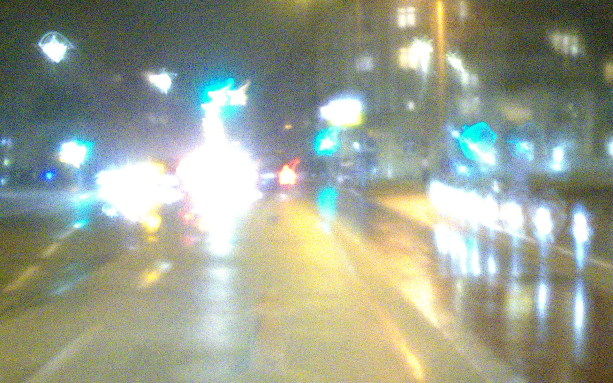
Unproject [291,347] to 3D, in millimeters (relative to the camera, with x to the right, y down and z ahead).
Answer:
(-98, 1198, 8233)

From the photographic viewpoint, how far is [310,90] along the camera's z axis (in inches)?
2524

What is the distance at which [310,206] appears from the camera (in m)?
57.9

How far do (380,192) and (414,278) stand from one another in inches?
1777

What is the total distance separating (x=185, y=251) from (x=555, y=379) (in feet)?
30.0

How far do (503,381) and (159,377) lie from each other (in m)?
2.22

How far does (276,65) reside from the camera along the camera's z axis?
57.5 metres

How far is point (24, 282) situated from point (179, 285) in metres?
1.88

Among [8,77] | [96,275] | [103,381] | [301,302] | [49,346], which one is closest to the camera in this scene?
[103,381]

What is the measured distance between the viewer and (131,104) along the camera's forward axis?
66.8m

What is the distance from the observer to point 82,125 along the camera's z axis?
66426mm

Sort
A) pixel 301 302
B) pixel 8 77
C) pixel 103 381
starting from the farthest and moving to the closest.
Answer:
pixel 8 77 > pixel 301 302 > pixel 103 381

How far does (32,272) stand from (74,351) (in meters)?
5.67

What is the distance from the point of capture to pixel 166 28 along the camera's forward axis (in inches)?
2530

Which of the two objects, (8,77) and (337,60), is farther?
(8,77)

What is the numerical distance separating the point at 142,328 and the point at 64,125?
5894 centimetres

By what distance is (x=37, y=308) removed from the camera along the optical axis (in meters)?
10.4

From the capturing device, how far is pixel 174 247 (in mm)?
16569

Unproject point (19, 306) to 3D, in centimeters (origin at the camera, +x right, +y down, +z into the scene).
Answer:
(-274, 113, 1052)

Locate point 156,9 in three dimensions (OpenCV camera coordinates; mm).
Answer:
(-8284, -9920, 61362)

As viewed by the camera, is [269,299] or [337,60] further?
[337,60]

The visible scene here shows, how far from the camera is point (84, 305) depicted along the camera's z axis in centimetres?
1050
